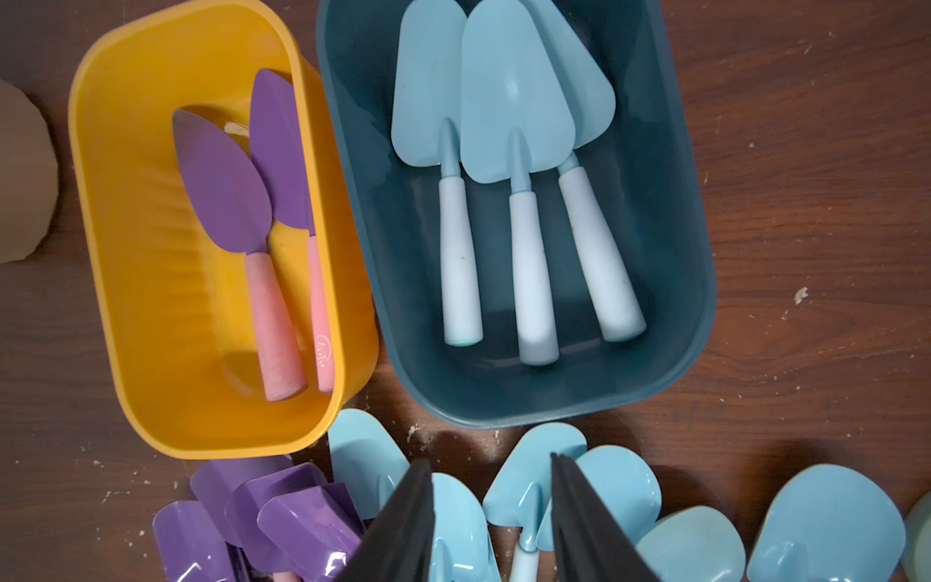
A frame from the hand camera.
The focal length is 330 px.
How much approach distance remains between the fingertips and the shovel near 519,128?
0.156 m

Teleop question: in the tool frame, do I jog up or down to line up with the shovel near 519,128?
up

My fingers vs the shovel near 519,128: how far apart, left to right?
right 0.027 m

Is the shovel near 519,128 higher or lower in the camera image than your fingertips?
higher

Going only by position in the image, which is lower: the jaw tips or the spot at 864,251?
the jaw tips

